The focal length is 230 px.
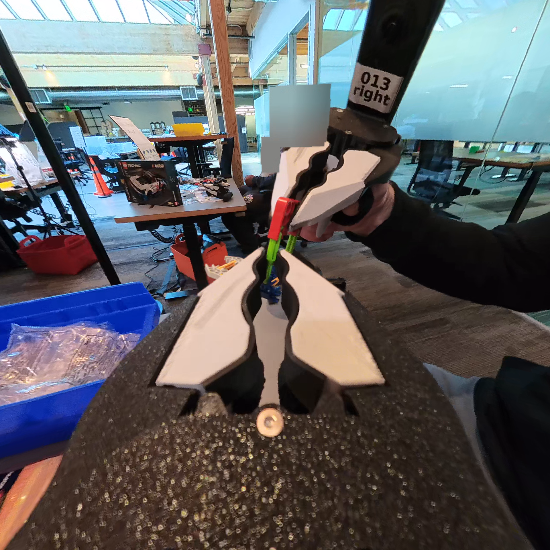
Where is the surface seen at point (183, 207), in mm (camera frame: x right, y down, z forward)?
(-566, -417, 1432)

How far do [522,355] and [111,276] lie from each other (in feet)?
7.390

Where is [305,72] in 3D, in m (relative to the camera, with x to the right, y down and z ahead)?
(0.545, -3.579, 4.080)

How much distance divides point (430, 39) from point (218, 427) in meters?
2.652

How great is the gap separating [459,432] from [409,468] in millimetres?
19

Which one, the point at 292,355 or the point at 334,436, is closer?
the point at 334,436

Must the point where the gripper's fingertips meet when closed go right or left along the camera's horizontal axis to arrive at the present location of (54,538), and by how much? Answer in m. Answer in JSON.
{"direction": "left", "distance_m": 0.036}

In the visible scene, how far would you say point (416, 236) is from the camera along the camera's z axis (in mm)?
291

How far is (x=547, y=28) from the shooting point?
113.5cm

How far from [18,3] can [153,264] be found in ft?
20.435

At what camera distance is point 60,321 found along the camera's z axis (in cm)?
41.1

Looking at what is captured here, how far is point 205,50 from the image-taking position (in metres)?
4.915

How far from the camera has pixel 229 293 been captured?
0.096 meters

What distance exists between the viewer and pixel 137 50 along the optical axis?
481.9 centimetres

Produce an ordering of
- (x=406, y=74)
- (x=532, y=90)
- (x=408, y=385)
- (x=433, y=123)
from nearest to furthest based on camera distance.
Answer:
(x=408, y=385)
(x=406, y=74)
(x=532, y=90)
(x=433, y=123)

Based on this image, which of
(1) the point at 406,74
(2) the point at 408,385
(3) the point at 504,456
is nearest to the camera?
(2) the point at 408,385

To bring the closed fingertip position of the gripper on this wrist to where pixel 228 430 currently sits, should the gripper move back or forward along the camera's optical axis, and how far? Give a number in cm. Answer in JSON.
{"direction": "back", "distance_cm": 10.2}

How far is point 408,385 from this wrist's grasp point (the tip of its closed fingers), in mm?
106

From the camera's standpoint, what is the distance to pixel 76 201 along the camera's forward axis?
1075 mm

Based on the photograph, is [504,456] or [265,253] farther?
[504,456]

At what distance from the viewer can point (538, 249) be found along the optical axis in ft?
0.973

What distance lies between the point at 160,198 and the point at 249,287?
1613 mm

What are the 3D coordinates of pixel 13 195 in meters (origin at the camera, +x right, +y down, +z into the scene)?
(-2.414, -0.730, 2.127)

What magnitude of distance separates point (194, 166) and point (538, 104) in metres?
2.491

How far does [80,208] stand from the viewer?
1.096 meters

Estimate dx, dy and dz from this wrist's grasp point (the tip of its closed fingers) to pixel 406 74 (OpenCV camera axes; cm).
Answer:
(9.9, -13.5, 2.2)

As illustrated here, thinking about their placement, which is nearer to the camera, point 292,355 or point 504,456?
point 292,355
